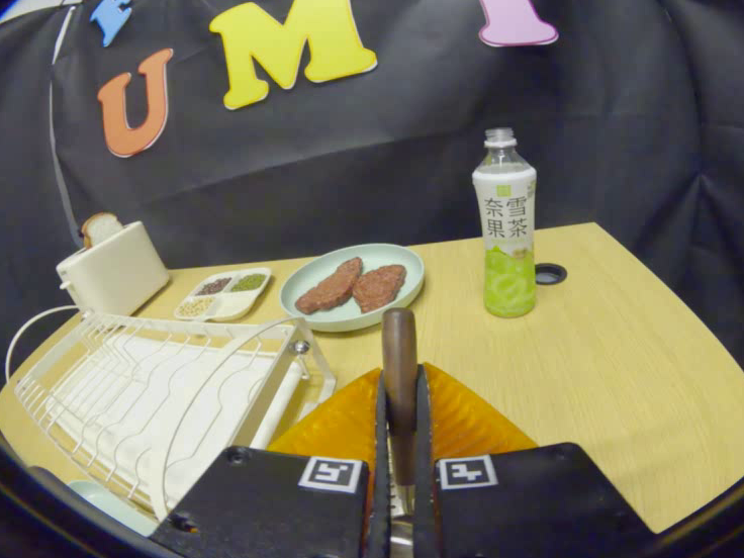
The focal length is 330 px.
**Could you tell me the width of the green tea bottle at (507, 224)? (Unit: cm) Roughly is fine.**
Approximately 5 cm.

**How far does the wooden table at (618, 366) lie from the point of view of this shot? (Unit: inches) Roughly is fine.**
Approximately 9 in.

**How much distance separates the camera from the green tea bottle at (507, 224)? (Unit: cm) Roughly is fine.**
Approximately 30 cm.

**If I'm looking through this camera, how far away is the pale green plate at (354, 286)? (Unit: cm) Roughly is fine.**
Approximately 43 cm.

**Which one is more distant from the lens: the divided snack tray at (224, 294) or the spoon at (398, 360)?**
The divided snack tray.

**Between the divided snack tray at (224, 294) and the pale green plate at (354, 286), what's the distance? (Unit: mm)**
Approximately 226 mm.

